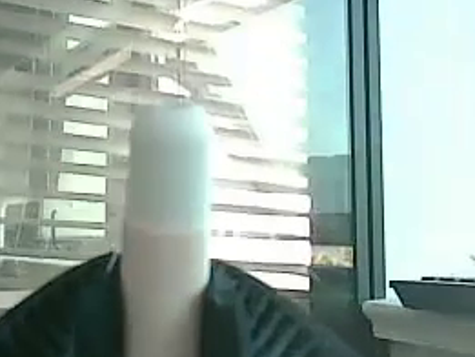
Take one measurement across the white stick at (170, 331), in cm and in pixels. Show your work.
Real size ≈ 1.1 cm
Opposite edges: (124, 329), (198, 333)
Size in the image = √((198 - 124)² + (333 - 329)²) = 74 px
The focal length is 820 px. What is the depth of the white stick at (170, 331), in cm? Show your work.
Depth = focal length · real size / size in the image = 820 · 1.1 / 74 = 12.2 cm
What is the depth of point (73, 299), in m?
0.115
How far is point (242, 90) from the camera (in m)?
0.758
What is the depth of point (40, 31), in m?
0.678
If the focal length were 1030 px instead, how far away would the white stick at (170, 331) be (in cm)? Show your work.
Depth = focal length · real size / size in the image = 1030 · 1.1 / 74 = 15.3 cm
